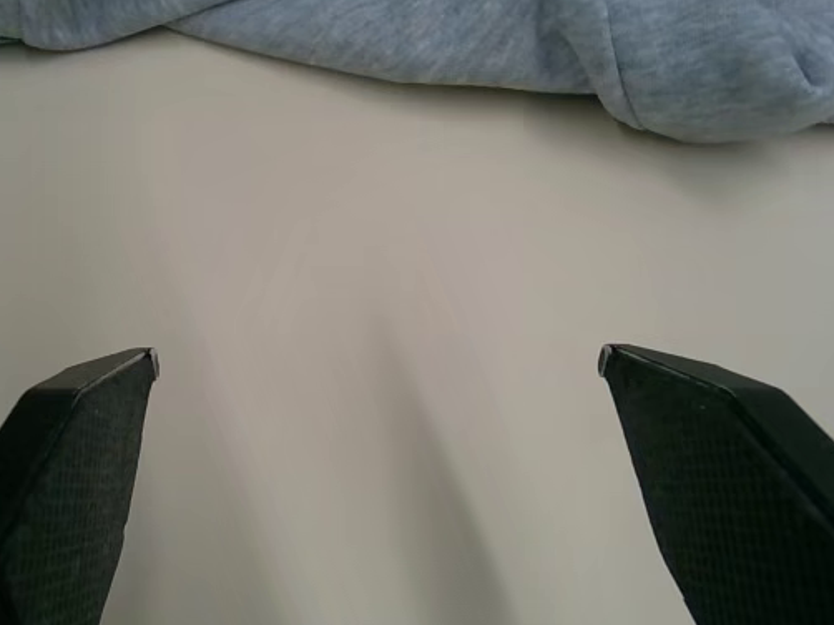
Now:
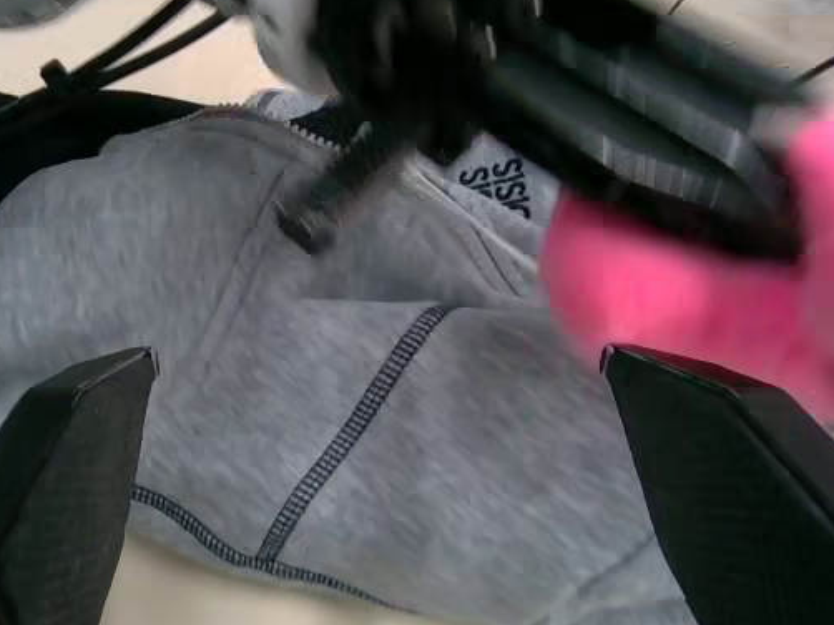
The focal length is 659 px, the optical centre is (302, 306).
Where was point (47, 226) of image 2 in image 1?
out of view
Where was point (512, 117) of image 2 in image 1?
out of view
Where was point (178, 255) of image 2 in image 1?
out of view
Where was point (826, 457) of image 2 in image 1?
on the gripper
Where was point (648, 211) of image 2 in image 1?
out of view
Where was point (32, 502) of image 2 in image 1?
on the gripper
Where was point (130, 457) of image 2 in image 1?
on the gripper
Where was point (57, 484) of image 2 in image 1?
on the gripper
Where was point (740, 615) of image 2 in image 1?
on the gripper
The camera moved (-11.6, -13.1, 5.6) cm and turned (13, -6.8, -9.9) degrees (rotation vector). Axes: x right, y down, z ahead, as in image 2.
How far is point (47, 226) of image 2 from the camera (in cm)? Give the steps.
Same point in image 1: out of view, so can't triangulate
Depth by eye ≈ 21.4 cm
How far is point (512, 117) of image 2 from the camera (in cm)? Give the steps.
Same point in image 1: out of view, so can't triangulate
Depth by eye ≈ 11.3 cm
